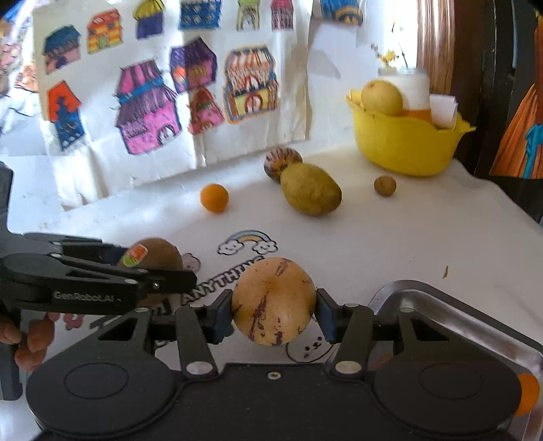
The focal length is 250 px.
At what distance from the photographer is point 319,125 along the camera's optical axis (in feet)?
1.315

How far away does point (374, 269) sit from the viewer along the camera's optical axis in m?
0.220

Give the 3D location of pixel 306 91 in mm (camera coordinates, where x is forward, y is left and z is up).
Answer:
(351, -52, 221)

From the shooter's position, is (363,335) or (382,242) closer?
(363,335)

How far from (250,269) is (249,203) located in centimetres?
18.8

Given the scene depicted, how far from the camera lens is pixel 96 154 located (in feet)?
0.773

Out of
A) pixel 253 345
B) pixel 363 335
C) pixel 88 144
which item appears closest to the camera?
pixel 363 335

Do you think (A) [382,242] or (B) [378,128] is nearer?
(A) [382,242]

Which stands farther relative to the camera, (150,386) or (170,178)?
(170,178)

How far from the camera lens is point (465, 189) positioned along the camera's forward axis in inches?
12.38

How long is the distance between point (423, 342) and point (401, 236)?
21.3cm

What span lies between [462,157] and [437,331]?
633mm

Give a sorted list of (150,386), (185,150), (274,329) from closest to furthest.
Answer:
(150,386)
(274,329)
(185,150)

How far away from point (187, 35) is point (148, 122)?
11.6 cm

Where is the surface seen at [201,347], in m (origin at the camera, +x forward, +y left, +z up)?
(0.066, 0.021, -0.033)

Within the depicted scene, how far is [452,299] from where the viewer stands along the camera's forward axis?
0.550ft

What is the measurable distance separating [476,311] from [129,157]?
389mm

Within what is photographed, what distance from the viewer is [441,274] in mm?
206

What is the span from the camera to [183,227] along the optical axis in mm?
277

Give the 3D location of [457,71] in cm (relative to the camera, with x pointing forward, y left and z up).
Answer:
(30.3, -34.1, 30.2)

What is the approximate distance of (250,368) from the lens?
55mm

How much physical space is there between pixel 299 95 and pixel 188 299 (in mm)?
320

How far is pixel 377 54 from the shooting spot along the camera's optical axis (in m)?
0.328
